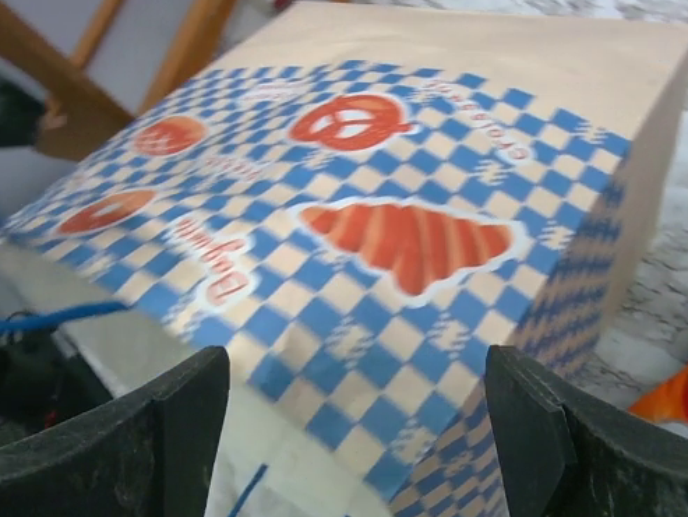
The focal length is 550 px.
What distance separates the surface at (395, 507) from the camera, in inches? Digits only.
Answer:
5.8
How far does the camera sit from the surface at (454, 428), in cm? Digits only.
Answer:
15.9
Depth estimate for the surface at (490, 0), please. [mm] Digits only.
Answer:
543
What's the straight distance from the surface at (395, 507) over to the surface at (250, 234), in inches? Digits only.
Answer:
4.0
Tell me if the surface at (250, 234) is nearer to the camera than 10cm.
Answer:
No.
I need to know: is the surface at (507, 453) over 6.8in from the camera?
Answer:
No.
